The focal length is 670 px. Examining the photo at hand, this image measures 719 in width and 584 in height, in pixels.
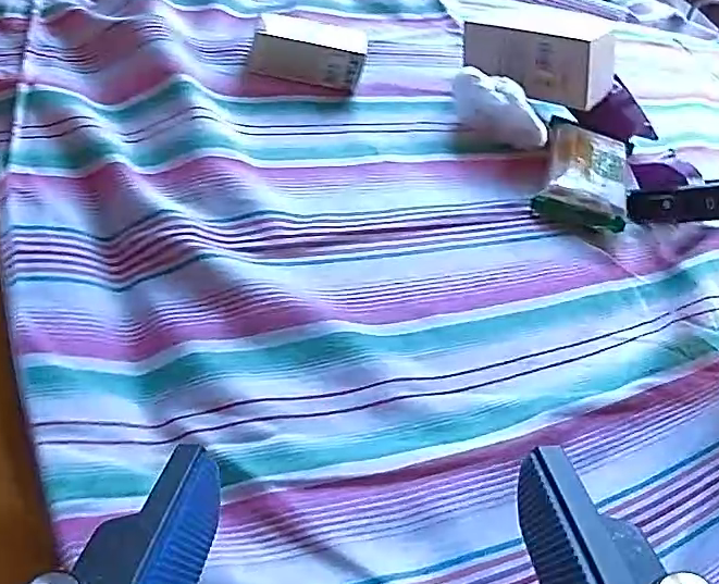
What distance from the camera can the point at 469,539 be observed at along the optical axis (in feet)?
0.723

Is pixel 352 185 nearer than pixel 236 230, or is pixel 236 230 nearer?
pixel 236 230

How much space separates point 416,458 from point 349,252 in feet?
0.362

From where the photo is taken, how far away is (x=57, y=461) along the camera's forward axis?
209 millimetres

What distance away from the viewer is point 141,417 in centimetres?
23.4

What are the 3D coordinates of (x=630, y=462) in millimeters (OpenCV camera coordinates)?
(114, 73, 261)

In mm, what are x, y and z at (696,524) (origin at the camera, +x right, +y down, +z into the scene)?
(142, 99, 245)

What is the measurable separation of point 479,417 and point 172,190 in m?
0.176

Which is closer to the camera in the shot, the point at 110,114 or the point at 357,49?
the point at 110,114

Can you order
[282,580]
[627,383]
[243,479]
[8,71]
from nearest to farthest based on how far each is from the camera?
[282,580], [243,479], [627,383], [8,71]

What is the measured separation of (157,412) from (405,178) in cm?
19.4

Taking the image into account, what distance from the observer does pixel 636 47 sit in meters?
0.619

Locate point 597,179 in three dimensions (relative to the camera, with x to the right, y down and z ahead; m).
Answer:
(0.142, -0.067, 0.379)

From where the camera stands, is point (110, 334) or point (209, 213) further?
point (209, 213)

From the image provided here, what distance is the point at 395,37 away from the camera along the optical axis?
1.596 ft

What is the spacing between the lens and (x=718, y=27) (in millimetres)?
1065

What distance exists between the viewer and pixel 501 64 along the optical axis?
1.429 feet

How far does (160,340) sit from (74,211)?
0.087 m

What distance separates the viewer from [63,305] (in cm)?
25.5

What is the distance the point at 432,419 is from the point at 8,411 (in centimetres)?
16.1

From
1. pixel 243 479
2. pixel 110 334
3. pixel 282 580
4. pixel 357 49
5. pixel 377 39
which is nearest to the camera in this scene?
pixel 282 580

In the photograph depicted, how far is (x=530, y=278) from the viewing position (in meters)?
0.331

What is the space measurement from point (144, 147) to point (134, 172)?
0.030 meters
